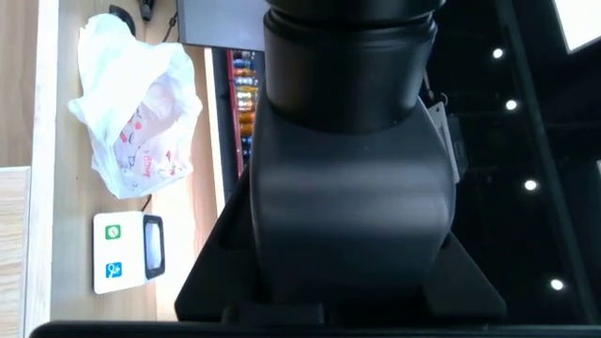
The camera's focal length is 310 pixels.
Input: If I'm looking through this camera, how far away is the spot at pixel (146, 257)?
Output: 40.0 cm
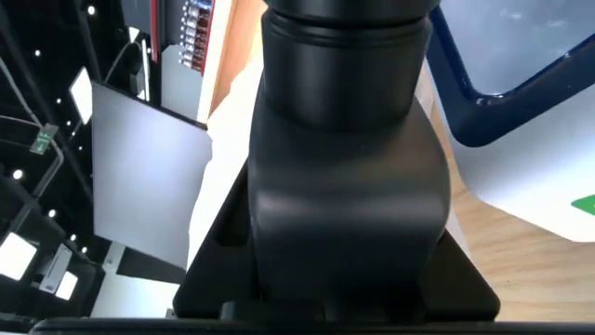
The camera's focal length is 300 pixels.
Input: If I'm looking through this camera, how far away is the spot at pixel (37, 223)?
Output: 334.6 cm
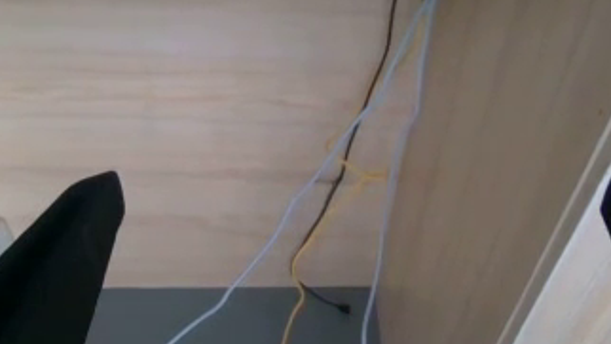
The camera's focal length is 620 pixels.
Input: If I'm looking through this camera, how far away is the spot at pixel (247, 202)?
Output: 113.9 cm
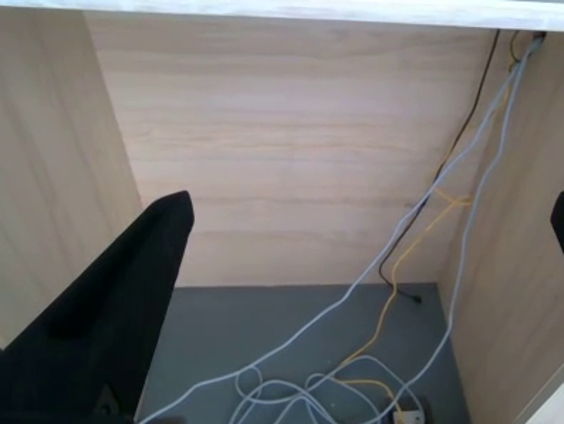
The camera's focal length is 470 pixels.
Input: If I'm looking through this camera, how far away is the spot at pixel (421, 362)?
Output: 112.9 cm
